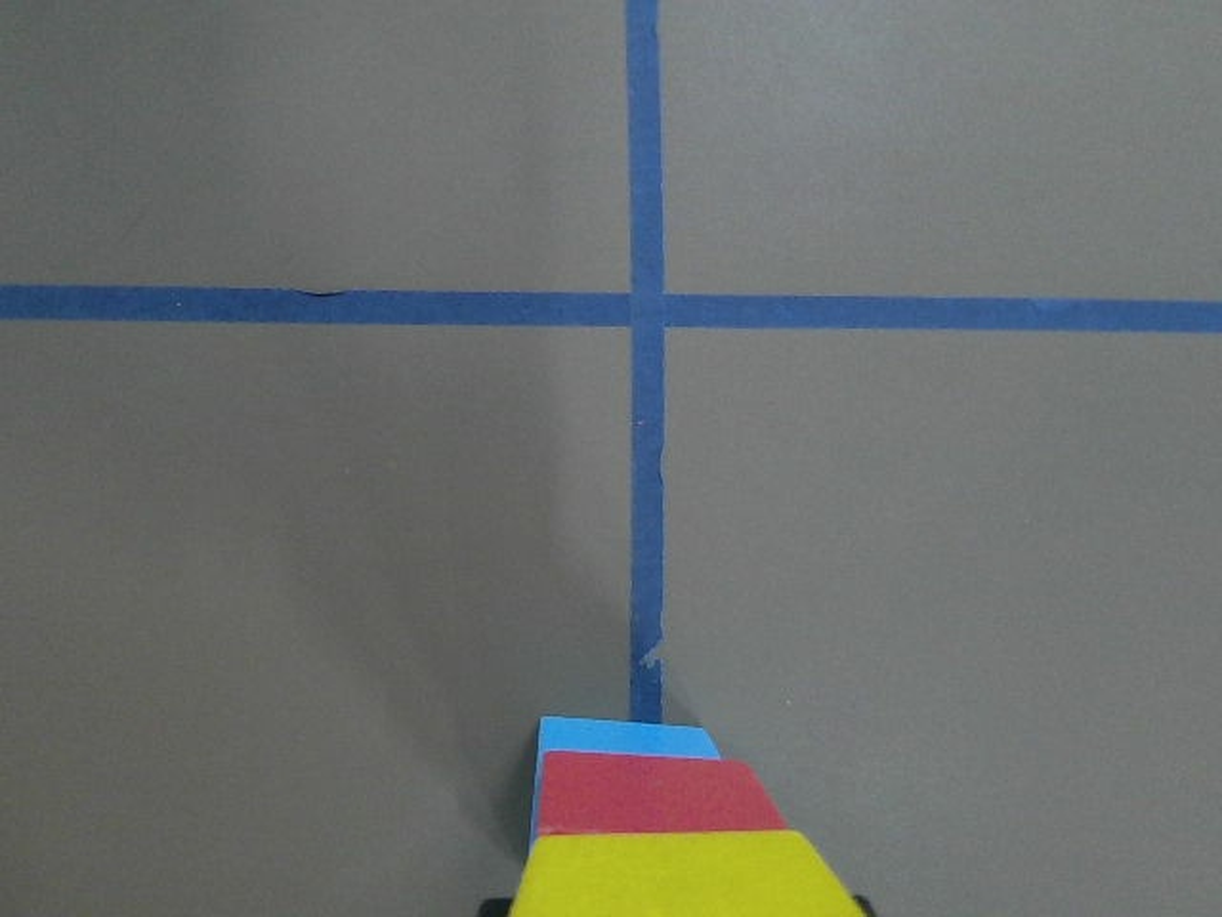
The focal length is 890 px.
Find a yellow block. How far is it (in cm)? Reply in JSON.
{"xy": [718, 874], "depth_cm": 14.3}
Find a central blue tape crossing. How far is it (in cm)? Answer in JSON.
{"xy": [646, 297], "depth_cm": 26.6}
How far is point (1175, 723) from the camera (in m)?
0.278
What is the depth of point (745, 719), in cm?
26.9
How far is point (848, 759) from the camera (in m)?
0.271
